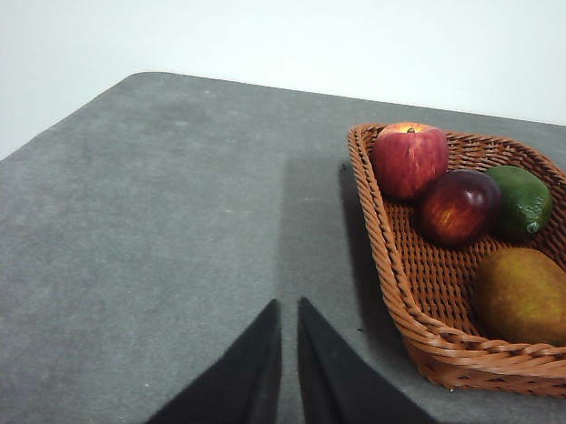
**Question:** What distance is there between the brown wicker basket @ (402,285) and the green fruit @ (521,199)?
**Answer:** 18.0 cm

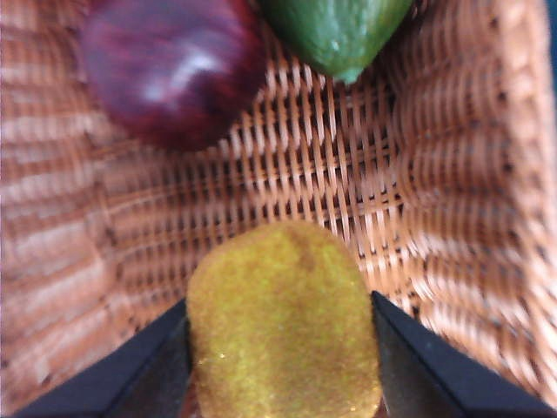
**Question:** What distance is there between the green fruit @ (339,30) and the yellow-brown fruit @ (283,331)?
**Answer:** 9.4 cm

